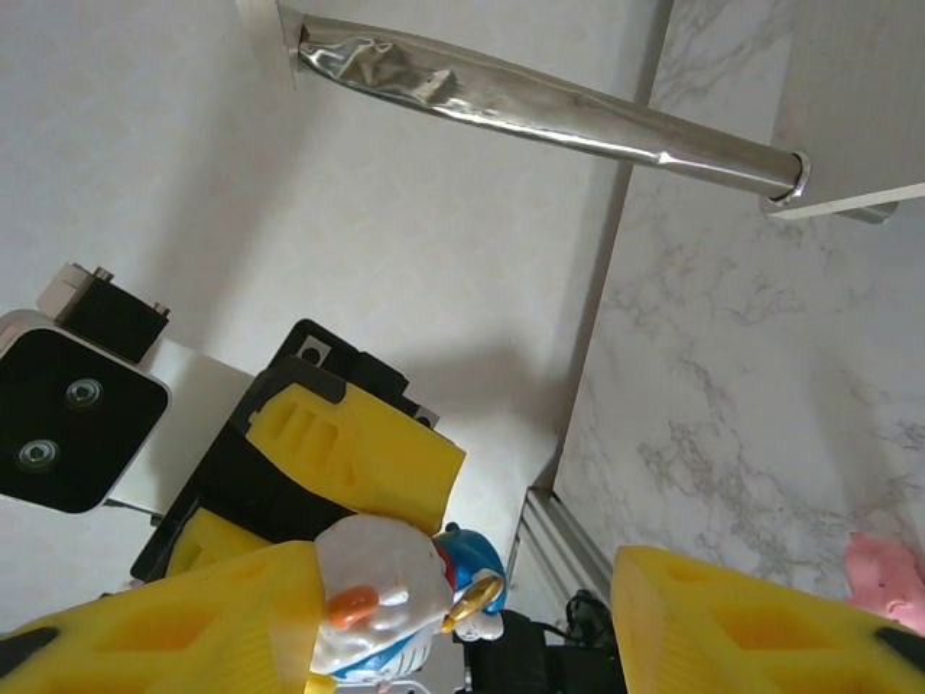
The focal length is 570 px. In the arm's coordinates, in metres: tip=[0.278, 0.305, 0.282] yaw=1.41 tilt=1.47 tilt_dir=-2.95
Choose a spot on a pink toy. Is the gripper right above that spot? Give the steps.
Pink toy: at (889, 570)
Spot straight below the gripper: (465, 571)
Gap right in the picture ≈ -0.110 m (as if seen from straight overhead; perspective puts the point's pixel right of the landing spot)
Gap up in the picture ≈ 0.076 m
Picture right, in the arm's axes = (cos(yaw), sin(yaw)) = (cos(1.41), sin(1.41)) = (0.160, 0.987)
Picture up, in the arm's axes = (-sin(yaw), cos(yaw)) = (-0.987, 0.160)
Move = gap right × picture right + gap up × picture up = -0.110 × (0.160, 0.987) + 0.076 × (-0.987, 0.160) = (-0.093, -0.096) m
New position = tip + move = (0.278, 0.305) + (-0.093, -0.096) = (0.185, 0.209) m
Distance to move = √((-0.093)² + (-0.096)²) = 0.134 m
Lined up (within 0.02 m)? 0.134 ≥ 0.02, so no
